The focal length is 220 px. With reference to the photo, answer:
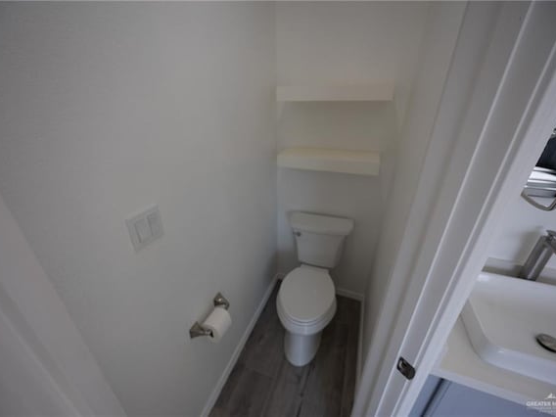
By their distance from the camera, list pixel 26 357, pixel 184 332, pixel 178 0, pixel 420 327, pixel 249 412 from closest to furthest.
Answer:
pixel 26 357, pixel 420 327, pixel 178 0, pixel 184 332, pixel 249 412

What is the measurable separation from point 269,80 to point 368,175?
33.1 inches

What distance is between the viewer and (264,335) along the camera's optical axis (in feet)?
5.16

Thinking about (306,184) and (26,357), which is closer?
(26,357)

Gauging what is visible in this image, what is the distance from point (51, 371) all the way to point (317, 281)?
1.30 metres

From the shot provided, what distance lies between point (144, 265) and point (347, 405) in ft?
4.38

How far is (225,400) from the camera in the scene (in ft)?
4.01

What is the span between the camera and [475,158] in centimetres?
37

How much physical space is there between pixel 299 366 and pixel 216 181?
1273mm

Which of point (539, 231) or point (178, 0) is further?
point (539, 231)

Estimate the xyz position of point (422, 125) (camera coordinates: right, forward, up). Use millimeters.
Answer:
(464, 728, 267)

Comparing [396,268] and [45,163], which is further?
[396,268]

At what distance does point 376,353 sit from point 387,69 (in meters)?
1.34

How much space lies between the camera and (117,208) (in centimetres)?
56

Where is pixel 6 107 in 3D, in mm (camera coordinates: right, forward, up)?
(-462, 350, 172)

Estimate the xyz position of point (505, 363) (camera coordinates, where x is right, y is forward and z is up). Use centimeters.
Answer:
(70, 71, -48)

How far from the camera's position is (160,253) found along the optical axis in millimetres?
703

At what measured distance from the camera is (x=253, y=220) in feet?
4.42

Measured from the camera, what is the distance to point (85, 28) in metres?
0.44

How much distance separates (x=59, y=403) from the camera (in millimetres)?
419

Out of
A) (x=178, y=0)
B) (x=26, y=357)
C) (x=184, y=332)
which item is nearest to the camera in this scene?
(x=26, y=357)

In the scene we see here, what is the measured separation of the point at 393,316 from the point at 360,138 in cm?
110

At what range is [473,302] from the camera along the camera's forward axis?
913 millimetres
